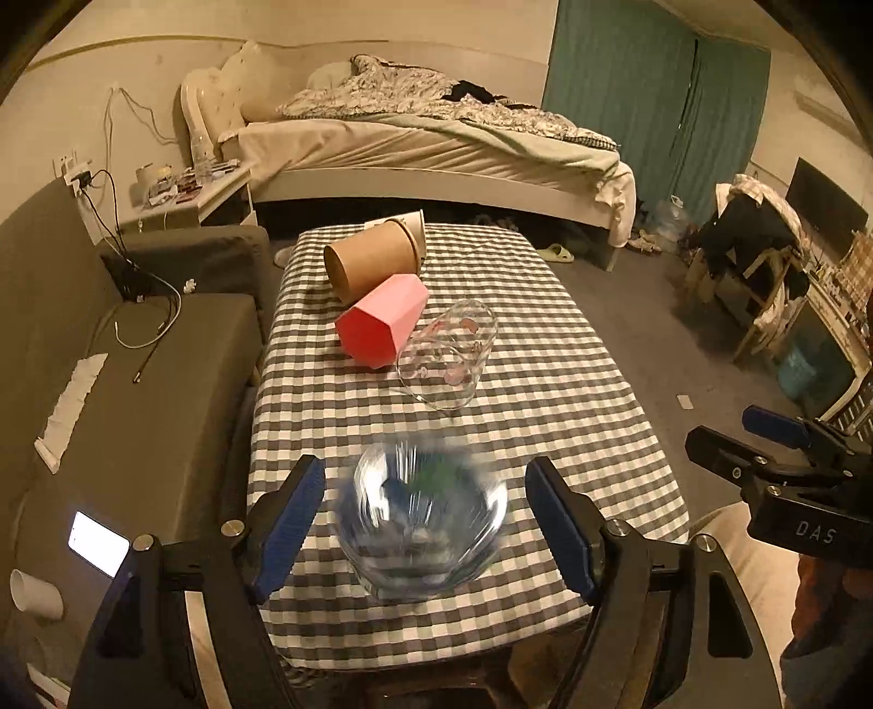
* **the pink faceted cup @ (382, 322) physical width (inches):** 2
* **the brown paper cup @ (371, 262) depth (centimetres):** 34
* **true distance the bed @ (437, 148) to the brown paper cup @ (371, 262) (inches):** 45
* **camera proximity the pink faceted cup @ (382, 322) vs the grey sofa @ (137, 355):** pink faceted cup
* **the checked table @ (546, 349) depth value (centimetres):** 37
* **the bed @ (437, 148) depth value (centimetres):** 116
